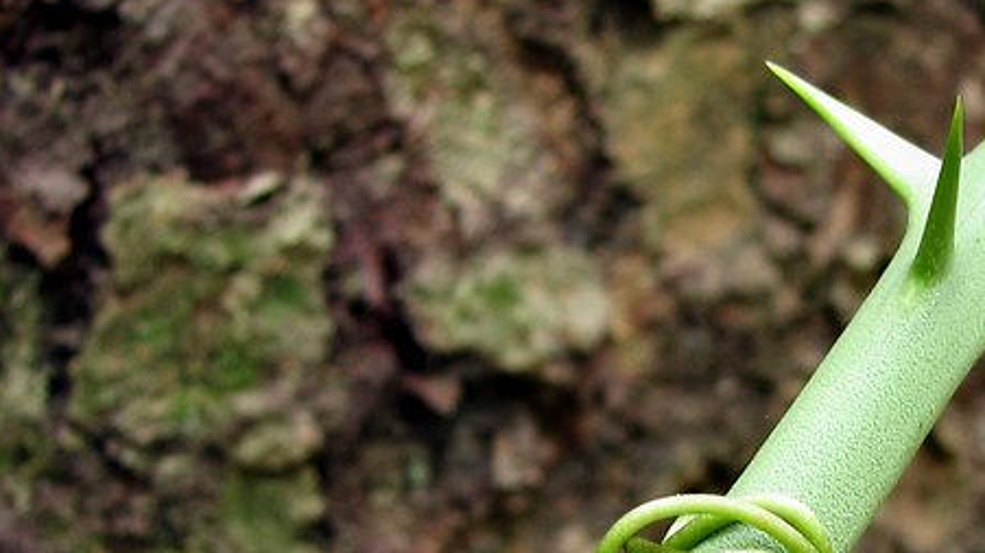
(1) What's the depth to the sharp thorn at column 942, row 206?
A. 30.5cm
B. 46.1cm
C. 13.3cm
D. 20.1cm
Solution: C
